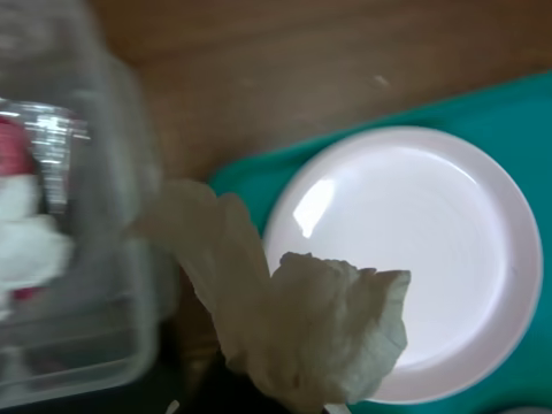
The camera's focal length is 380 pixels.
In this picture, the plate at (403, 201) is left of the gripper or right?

Right.

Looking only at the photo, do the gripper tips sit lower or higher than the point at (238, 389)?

Higher.

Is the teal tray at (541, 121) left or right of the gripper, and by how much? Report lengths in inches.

Right: 8.1 in.

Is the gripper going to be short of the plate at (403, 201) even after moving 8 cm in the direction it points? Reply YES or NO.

YES.

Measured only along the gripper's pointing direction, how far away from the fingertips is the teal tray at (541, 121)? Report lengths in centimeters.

Approx. 19.4 cm.

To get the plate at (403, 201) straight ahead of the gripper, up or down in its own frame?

Down.

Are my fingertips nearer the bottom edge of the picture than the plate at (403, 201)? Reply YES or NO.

YES.

